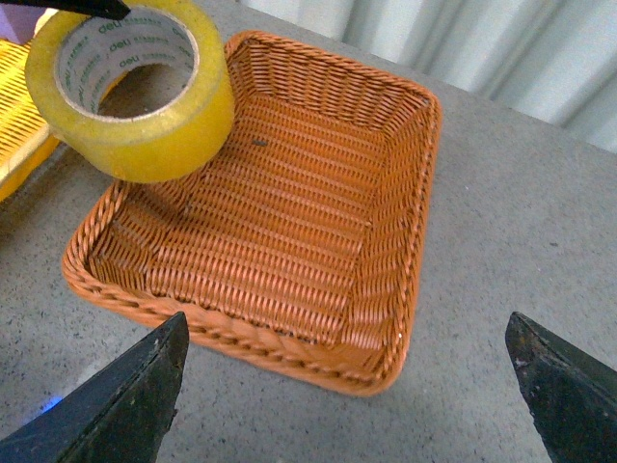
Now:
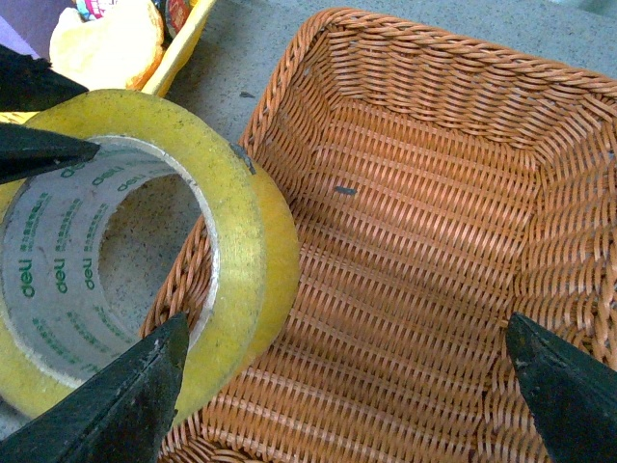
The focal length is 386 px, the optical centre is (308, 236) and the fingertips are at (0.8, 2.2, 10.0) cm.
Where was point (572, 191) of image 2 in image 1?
[402, 148]
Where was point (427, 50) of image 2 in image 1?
[313, 61]
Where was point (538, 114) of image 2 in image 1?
[382, 106]
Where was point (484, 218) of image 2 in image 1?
[352, 164]
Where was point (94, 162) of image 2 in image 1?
[119, 28]
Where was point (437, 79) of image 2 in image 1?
[320, 81]
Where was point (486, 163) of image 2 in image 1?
[353, 135]
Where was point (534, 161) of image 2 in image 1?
[383, 138]
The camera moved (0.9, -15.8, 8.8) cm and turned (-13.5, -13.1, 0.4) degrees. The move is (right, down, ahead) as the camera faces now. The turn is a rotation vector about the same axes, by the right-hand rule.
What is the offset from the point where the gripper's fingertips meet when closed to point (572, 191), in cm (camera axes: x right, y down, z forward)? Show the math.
Same point in image 1: (402, 148)
Lens distortion: small
Without the rotation = (402, 148) rotated by (13.5, 13.1, -0.4) degrees = (517, 29)
Parallax in y = 29 - 191 = -162 px
Pixels from centre = 29 - 236 = -207 px
Depth = (focal length * move down - pixels from centre * move ahead) / parallax = (386 * (-15.8) - (-207) * 8.8) / (-162) = (-6098.8 - (-1821.6)) / (-162) = -4277.2 / (-162) = 26.4 cm
Right of the camera ~ 18.3 cm
Down from the camera ~ -3.1 cm
From the fingertips = (right, down, depth) - fingertips = (18.3, -3.1, 26.4) - (0.8, 2.2, 10.0) = (17.5, -5.3, 16.4) cm
Is that point where the fingertips would close? no
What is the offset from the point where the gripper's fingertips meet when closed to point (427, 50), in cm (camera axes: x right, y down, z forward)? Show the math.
Same point in image 1: (313, 61)
Lens distortion: small
Without the rotation = (313, 61) rotated by (13.5, 13.1, -0.4) degrees = (410, -74)
Parallax in y = -74 - 50 = -124 px
Pixels from centre = -74 - 236 = -310 px
Depth = (focal length * move down - pixels from centre * move ahead) / parallax = (386 * (-15.8) - (-310) * 8.8) / (-124) = (-6098.8 - (-2728)) / (-124) = -3370.8 / (-124) = 27.2 cm
Right of the camera = (x - centre x) * depth / focal length = (427 - 308) * 27.2 / 386 = 8.4 cm
Down from the camera = (y - centre y) * depth / focal length = (50 - 236) * 27.2 / 386 = -13.1 cm
From the fingertips = (right, down, depth) - fingertips = (8.4, -13.1, 27.2) - (0.8, 2.2, 10.0) = (7.6, -15.3, 17.2) cm
Is that point where the fingertips would close? no
